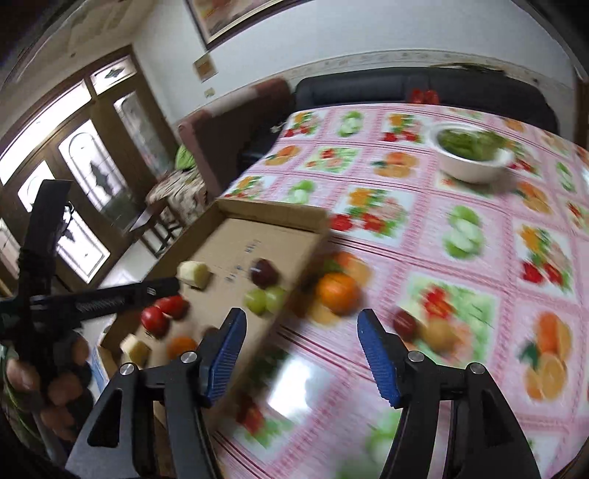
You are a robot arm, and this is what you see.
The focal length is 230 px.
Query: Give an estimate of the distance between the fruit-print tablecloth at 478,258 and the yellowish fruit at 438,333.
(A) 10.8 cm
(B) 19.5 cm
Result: A
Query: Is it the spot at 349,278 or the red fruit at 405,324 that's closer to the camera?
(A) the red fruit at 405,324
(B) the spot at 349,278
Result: A
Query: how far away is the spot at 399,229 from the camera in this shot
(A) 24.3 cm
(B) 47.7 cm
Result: A
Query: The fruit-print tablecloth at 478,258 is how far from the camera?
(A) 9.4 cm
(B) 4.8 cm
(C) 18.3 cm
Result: C
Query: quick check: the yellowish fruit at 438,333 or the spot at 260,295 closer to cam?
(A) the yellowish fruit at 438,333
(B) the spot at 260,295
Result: A
